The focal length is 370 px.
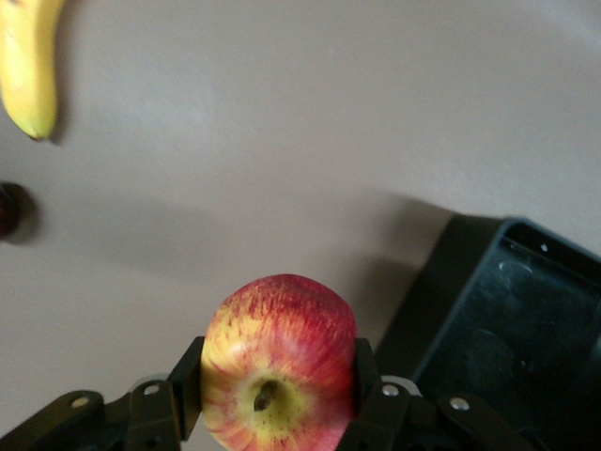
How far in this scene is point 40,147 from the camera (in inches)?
13.54

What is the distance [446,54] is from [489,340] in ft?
0.944

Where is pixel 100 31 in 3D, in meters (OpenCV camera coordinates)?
(-0.185, -0.180, 0.327)

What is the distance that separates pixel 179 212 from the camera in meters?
0.355

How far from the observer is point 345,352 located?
13.7cm

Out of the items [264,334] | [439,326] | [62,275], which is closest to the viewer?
[264,334]

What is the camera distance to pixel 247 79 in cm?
33.4

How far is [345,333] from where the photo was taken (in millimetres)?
143

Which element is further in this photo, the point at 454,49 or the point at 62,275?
the point at 62,275

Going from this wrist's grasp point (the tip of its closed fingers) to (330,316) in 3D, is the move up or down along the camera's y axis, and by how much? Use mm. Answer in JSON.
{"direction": "up", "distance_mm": 28}

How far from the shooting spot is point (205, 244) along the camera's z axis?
1.184 feet

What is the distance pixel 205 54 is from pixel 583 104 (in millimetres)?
356

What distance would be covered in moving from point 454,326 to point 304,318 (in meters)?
0.292

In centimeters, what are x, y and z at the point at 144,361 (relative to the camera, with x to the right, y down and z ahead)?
(-16.8, 13.9, 38.2)

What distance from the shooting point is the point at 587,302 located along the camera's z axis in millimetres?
373

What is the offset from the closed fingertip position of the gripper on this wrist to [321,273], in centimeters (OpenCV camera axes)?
(2.9, -1.8, 20.3)

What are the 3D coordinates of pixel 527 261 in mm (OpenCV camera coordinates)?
(225, 32, 364)

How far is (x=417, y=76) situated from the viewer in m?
0.335

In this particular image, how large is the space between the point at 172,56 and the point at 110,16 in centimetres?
6.4

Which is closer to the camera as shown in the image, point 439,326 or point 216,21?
point 439,326

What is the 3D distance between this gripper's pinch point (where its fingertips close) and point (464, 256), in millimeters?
191

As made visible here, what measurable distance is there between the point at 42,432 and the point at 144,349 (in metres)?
0.313

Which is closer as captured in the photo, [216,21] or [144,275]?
[216,21]

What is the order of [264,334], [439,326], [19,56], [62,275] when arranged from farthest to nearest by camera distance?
[62,275], [19,56], [439,326], [264,334]

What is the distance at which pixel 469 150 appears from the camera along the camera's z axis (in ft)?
1.138

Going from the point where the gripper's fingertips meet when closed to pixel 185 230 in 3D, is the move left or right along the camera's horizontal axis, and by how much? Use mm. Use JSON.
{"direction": "left", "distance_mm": 106}

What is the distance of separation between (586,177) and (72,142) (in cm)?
49.7
